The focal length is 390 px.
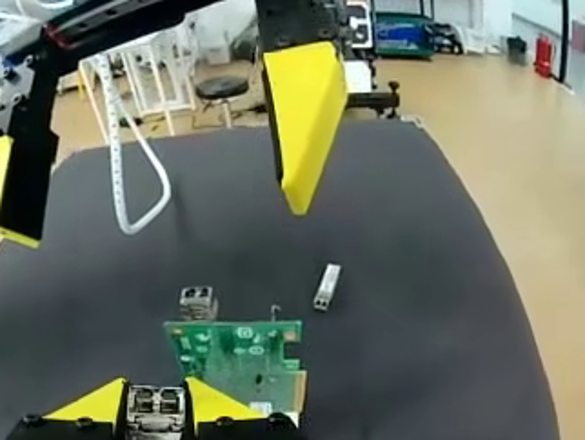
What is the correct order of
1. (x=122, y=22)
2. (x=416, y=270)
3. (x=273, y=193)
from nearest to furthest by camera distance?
(x=122, y=22) < (x=416, y=270) < (x=273, y=193)

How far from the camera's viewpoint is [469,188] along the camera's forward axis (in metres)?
1.790

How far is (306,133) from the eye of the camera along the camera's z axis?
0.084 m

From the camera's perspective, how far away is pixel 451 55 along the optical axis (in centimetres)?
354.2

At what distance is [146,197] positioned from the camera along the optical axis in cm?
51.7

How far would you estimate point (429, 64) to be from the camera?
3.259m

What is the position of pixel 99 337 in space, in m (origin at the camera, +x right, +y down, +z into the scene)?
(-0.185, 0.116, 0.328)

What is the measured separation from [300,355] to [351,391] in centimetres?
5.6

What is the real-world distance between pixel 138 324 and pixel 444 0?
4.411 metres

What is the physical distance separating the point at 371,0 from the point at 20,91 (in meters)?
3.846

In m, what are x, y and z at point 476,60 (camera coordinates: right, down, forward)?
(2.040, -1.604, 3.440)

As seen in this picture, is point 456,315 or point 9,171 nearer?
point 9,171

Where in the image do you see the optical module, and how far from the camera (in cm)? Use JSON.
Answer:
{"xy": [153, 431], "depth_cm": 9.9}

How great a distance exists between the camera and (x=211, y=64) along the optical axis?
3659 millimetres

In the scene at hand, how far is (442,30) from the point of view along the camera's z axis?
3392mm

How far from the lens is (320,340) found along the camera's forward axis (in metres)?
0.329

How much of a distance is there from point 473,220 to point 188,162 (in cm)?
42.3

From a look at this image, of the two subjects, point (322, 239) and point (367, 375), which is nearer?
point (367, 375)
